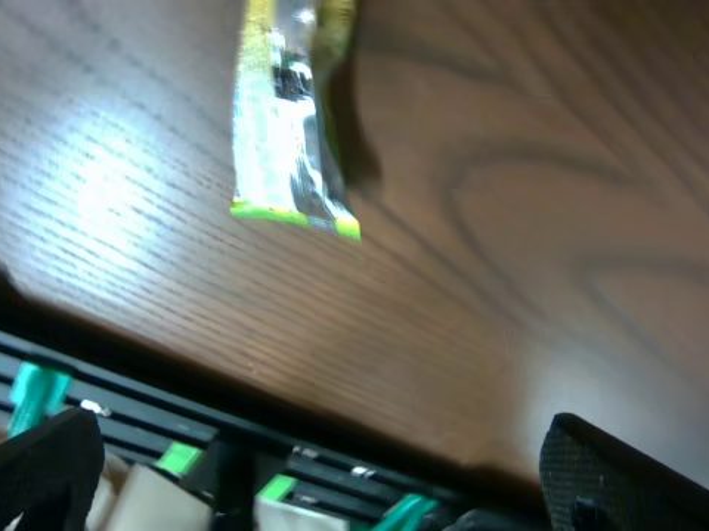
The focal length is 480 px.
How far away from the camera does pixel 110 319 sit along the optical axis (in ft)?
0.76

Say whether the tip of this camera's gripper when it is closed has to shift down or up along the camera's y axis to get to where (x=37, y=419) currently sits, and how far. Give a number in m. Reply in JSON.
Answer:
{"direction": "down", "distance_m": 0.039}

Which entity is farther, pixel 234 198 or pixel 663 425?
pixel 663 425

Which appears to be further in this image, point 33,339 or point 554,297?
point 554,297

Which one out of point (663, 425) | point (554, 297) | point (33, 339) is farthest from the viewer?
point (663, 425)

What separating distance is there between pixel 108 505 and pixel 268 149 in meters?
0.23

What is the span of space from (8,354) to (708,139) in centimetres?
33.3

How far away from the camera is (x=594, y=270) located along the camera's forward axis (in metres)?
0.26

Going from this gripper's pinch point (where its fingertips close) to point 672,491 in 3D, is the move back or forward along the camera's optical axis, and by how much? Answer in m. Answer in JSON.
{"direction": "back", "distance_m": 0.028}

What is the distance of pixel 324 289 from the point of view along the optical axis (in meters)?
0.24

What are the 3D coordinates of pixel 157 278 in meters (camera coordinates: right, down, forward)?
(-0.094, 0.006, 0.221)

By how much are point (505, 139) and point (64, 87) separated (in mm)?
178

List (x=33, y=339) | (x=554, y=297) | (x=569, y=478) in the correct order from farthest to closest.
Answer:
(x=554, y=297)
(x=33, y=339)
(x=569, y=478)

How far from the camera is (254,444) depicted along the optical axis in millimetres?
263

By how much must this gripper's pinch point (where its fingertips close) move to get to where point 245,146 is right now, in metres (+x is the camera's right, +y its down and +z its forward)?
(-0.031, -0.077, 0.075)

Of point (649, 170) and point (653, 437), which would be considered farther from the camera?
point (653, 437)

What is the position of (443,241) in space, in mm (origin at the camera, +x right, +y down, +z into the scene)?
(42, -12, 234)

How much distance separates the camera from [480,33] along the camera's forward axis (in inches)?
7.26

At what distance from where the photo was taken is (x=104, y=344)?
0.24 meters

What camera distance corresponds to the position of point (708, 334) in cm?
29.7

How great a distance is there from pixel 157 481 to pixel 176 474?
1.1cm

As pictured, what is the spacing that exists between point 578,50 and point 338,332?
0.17 m

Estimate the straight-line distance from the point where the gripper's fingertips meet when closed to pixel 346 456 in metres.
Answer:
0.20

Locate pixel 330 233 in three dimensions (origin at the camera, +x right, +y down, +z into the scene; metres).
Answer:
(-0.012, -0.015, 0.222)

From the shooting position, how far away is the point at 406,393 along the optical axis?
0.29 metres

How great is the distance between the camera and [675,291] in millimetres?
274

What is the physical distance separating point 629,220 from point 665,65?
7.2 cm
